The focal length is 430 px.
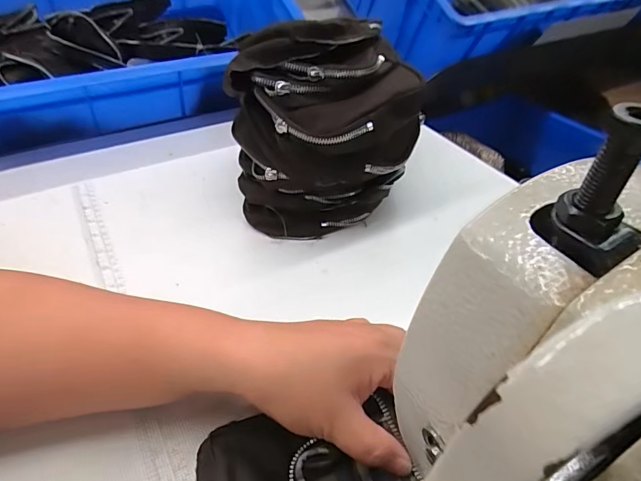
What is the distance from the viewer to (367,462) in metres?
0.242

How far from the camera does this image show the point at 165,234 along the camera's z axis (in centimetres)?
41.7

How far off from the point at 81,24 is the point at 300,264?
0.470 meters

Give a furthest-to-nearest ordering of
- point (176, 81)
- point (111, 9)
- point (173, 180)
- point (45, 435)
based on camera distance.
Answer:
point (111, 9), point (176, 81), point (173, 180), point (45, 435)

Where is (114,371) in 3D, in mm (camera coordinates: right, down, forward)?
(-118, 75, 243)

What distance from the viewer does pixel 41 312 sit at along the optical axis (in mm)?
248

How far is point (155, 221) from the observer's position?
0.431m

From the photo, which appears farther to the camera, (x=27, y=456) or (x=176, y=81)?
(x=176, y=81)

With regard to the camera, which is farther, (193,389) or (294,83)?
(294,83)

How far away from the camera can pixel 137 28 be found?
2.224 feet

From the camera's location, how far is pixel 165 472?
255 mm

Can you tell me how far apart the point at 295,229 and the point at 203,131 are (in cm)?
24.7

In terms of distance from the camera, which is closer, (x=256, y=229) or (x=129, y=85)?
(x=256, y=229)

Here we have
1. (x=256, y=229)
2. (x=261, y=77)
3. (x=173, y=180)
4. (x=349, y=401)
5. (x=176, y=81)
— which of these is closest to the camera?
(x=349, y=401)

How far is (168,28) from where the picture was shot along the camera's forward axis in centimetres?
67.3

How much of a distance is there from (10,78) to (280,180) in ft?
1.265

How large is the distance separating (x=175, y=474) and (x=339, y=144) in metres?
0.267

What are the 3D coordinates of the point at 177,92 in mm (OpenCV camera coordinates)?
(-191, -199, 572)

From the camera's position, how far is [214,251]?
1.333ft

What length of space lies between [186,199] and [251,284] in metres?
0.138

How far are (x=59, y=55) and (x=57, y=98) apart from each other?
10.9 cm

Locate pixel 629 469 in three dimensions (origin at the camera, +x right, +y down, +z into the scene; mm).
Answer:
(52, 38, 71)

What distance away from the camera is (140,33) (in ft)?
2.246
